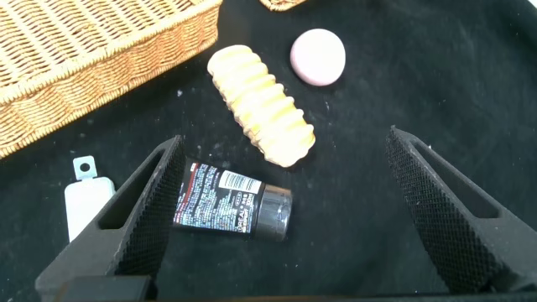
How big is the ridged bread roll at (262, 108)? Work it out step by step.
Real size ≈ 14.3 cm
Opposite edges: (219, 50), (300, 158)
Size in the image = √((300 − 219)² + (158 − 50)²) = 135 px
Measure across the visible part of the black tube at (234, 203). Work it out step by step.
Real size ≈ 4.9 cm
Opposite edges: (229, 231), (240, 175)
Size in the image = √((240 − 229)² + (231 − 175)²) = 57 px
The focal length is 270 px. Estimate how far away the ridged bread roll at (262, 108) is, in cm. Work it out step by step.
Distance from the camera = focal length × real size / size in the image = 270 × 14.3 / 135 = 28.6 cm
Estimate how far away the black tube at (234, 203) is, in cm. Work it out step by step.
Distance from the camera = focal length × real size / size in the image = 270 × 4.9 / 57 = 23.2 cm
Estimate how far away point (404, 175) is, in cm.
10.7
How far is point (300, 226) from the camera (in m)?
0.28
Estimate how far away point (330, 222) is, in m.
0.29
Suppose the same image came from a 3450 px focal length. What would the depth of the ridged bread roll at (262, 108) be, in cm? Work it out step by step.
Distance from the camera = focal length × real size / size in the image = 3450 × 14.3 / 135 = 365.4 cm
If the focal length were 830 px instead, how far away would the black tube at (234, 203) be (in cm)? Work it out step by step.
Distance from the camera = focal length × real size / size in the image = 830 × 4.9 / 57 = 71.4 cm
